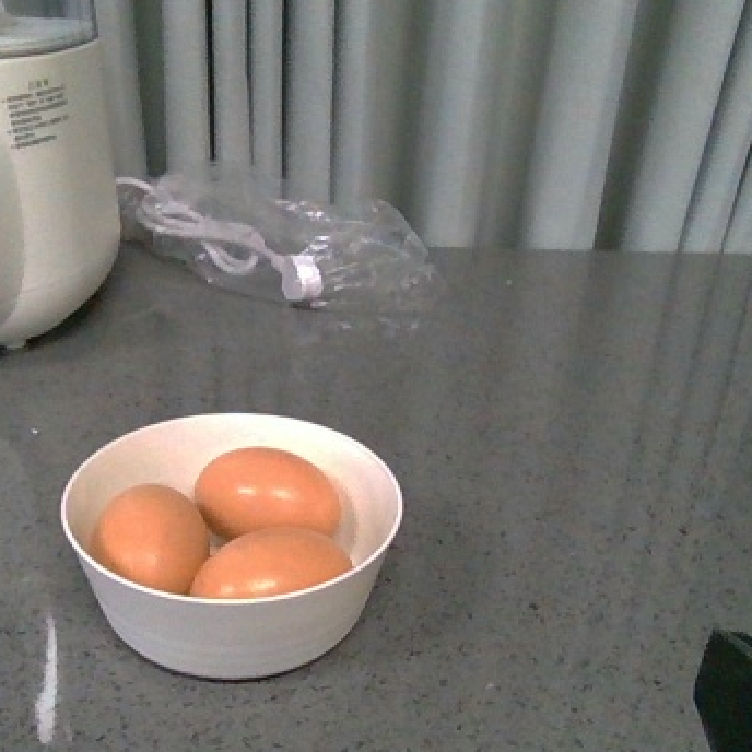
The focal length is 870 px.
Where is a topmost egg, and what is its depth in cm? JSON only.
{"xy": [252, 488], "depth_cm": 32.8}
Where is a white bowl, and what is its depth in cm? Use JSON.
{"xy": [278, 635], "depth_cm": 27.4}
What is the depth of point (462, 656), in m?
0.304
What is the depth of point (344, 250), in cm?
60.0
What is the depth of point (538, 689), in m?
0.290
